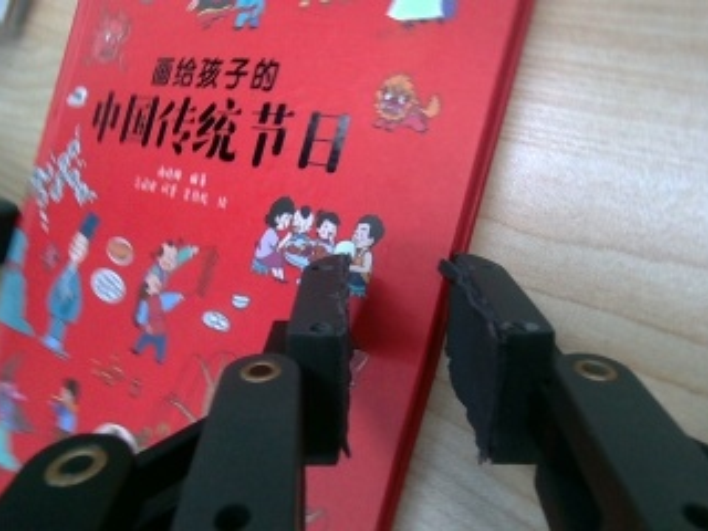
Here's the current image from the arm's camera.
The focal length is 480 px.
the red cover seen at <224, 167> range from camera - 14.9 centimeters
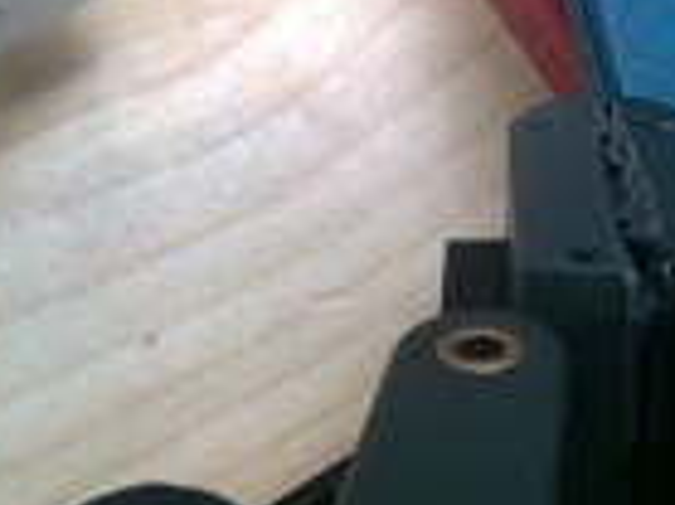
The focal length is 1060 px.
point <182, 172> range from camera - 12.6 centimeters
